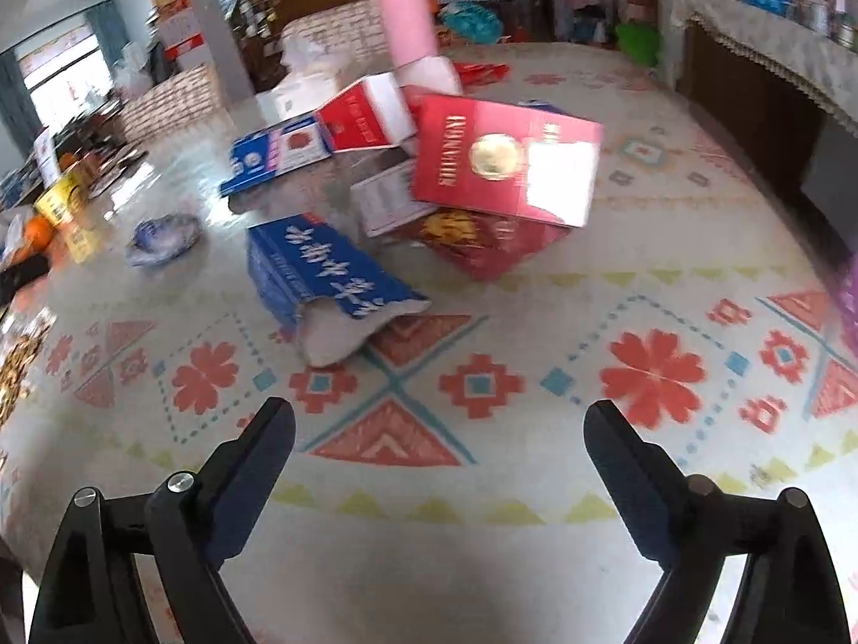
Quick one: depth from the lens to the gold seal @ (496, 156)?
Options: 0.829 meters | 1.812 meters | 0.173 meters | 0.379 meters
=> 0.173 meters
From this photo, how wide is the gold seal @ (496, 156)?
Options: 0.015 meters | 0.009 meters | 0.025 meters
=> 0.025 meters
